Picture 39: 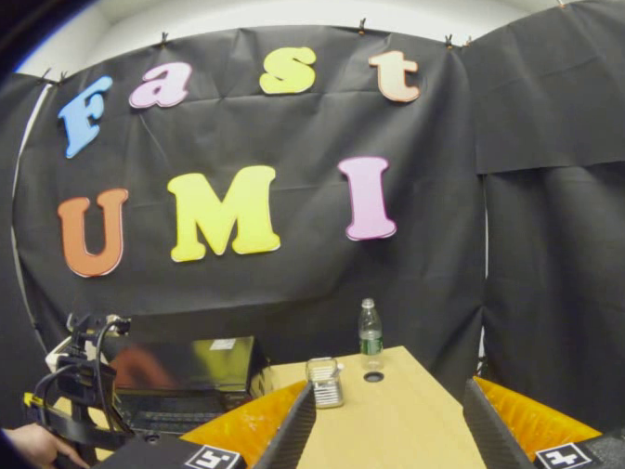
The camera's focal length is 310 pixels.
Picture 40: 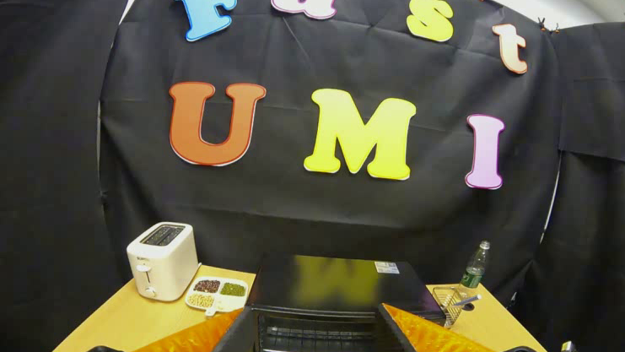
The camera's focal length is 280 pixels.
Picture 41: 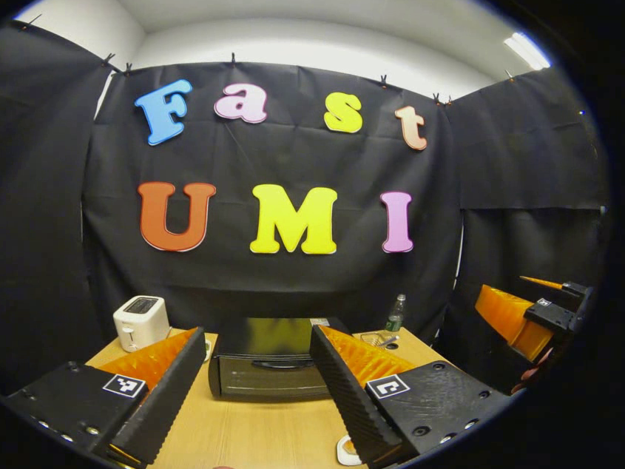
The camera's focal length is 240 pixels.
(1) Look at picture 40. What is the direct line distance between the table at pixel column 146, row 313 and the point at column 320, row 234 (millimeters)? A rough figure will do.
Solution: 562 millimeters
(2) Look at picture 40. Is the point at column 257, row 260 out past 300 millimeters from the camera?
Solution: yes
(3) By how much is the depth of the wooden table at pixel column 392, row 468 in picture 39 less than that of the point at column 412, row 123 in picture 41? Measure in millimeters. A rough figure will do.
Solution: 657 millimeters
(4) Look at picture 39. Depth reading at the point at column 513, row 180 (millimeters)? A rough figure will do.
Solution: 855 millimeters
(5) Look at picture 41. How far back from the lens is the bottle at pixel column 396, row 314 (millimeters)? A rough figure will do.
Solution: 729 millimeters
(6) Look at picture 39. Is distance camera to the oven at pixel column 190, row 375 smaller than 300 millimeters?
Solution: no
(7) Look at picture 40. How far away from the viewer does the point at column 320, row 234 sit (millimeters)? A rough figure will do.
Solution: 815 millimeters
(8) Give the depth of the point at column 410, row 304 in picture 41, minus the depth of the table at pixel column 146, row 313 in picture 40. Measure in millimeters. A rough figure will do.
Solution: 546 millimeters
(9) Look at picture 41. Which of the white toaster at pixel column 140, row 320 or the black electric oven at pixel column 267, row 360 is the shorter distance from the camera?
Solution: the black electric oven
